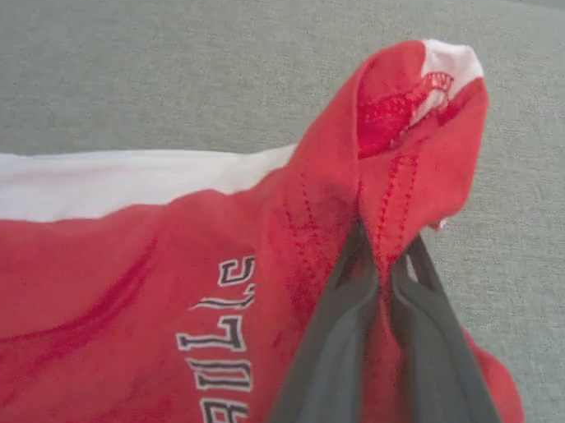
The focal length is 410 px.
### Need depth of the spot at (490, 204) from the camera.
20.7 centimeters.

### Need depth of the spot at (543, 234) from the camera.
20.0 centimeters.

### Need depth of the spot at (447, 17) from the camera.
27.4 centimeters.

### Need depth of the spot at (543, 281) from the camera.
18.9 centimeters.

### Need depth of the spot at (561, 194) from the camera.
21.0 centimeters.

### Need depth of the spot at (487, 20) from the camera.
27.3 centimeters.

